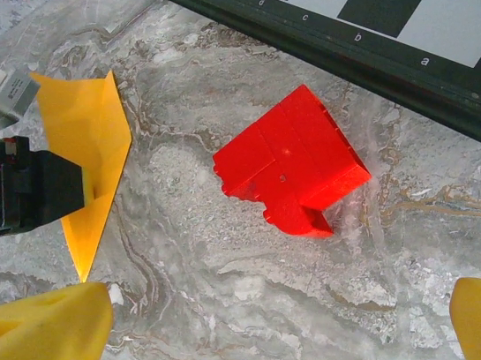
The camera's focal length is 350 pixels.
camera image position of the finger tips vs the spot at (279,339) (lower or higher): higher
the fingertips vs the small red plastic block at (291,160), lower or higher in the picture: lower
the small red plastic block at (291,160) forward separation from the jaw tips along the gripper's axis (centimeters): 11
